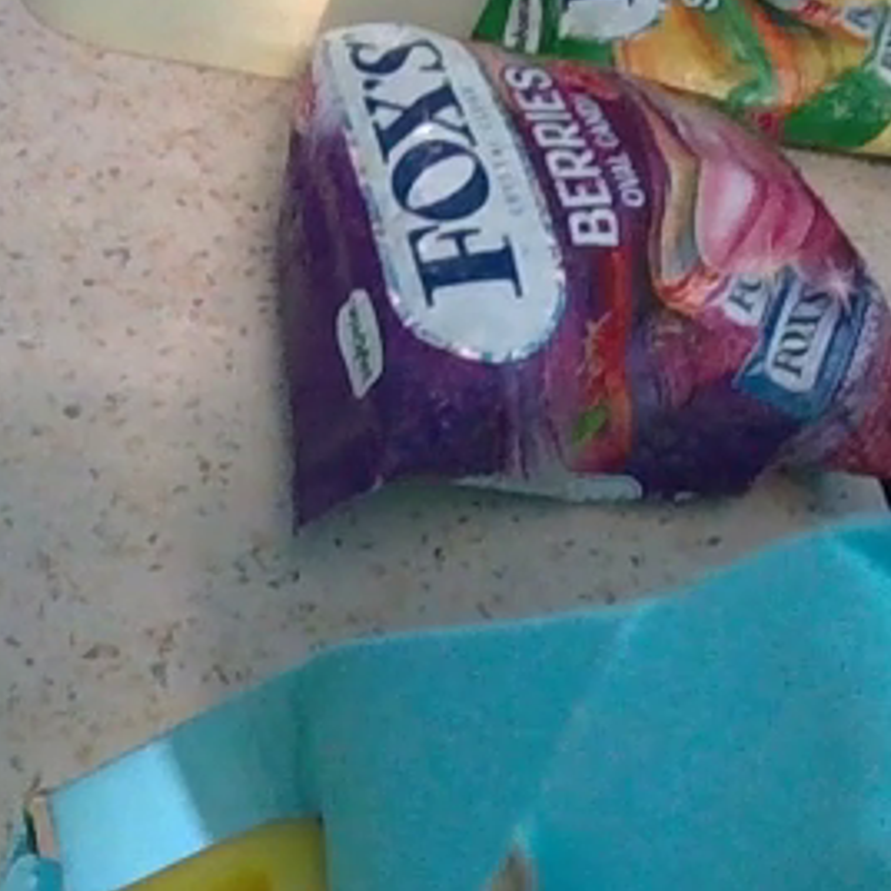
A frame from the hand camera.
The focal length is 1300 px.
* **object width the purple sweet packet at column 566, row 284:** 12.7 cm
* **depth of the purple sweet packet at column 566, row 284:** 25.1 cm
